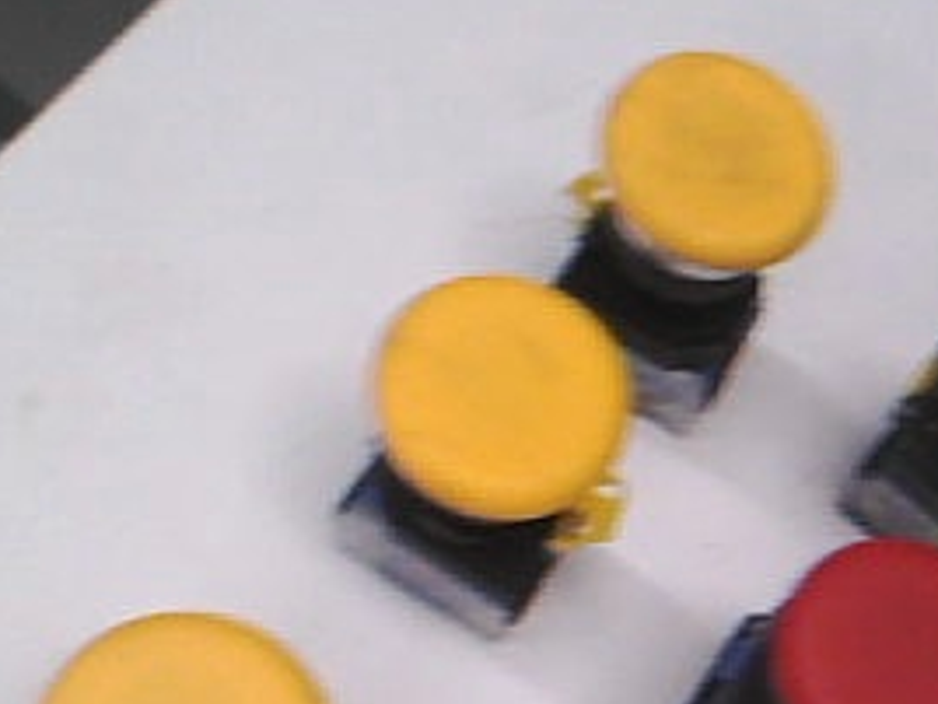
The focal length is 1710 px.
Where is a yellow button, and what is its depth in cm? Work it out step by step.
Position in the image: (715, 152)
Edges: (603, 161), (831, 161)
Size in pixels = 831 - 603 = 228 px
Physical size: about 3.7 cm
Distance from the camera = focal length * physical size / size in pixels = 1710 * 3.7 / 228 = 27.8 cm
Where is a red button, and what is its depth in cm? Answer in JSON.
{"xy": [894, 642], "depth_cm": 25.1}
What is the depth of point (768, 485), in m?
0.336
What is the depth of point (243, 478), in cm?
31.2
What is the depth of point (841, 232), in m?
0.359
